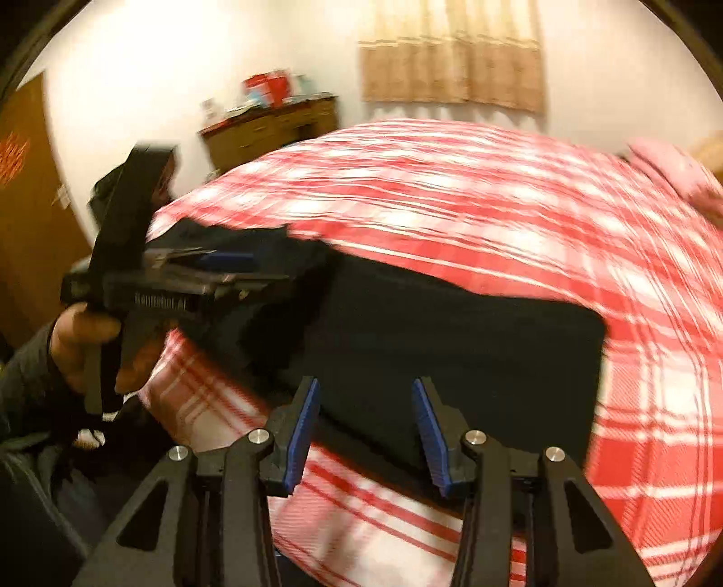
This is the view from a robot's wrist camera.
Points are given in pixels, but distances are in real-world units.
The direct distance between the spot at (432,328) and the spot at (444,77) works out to 227.0 centimeters.
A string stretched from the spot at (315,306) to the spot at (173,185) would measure 227.2 centimeters.
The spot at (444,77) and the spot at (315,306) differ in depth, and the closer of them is the spot at (315,306).
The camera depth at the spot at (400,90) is 174.6 centimeters.
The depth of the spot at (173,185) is 163.8 centimeters.
